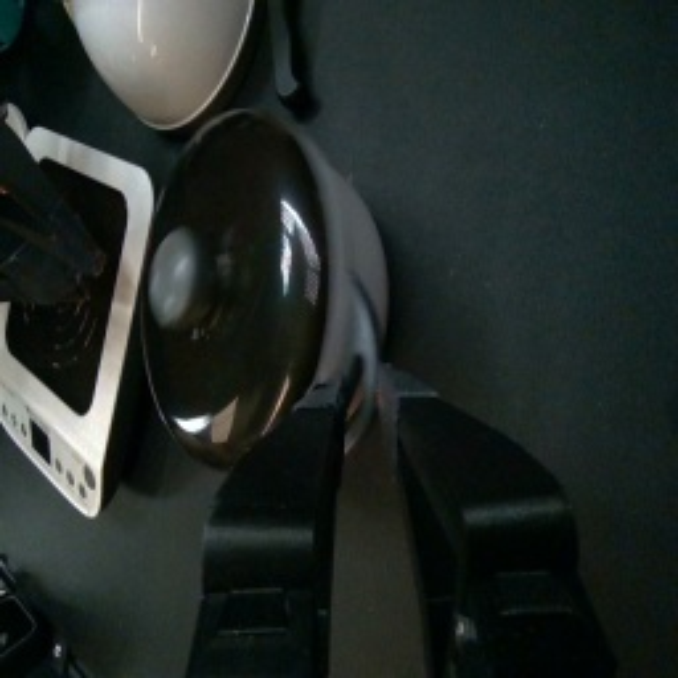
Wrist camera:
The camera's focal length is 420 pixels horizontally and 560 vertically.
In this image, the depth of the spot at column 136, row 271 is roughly 25.6 centimeters.
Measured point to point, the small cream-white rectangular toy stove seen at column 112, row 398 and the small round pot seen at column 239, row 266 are 16.9 centimeters apart.
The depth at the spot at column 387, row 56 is 21.9 centimeters.
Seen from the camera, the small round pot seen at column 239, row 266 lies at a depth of 14.3 centimeters.
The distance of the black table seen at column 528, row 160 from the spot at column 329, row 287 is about 11.0 centimeters.
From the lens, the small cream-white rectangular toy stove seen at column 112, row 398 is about 26.3 centimeters away.
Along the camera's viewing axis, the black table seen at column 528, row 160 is 18.3 centimeters out.
